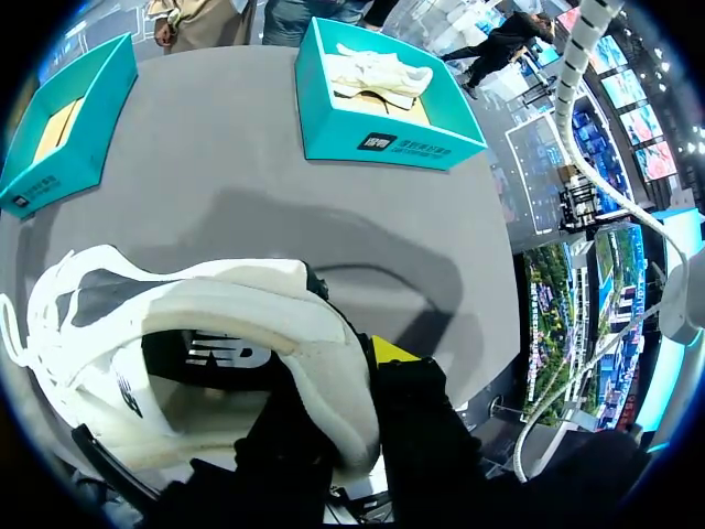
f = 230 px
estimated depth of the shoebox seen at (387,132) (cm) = 34.1
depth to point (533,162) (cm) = 314.1
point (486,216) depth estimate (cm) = 60.6
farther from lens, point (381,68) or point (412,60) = point (412,60)
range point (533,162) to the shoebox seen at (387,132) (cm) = 448.7
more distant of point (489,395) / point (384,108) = point (489,395)
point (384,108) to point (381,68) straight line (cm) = 11.9
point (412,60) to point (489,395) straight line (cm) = 243.5
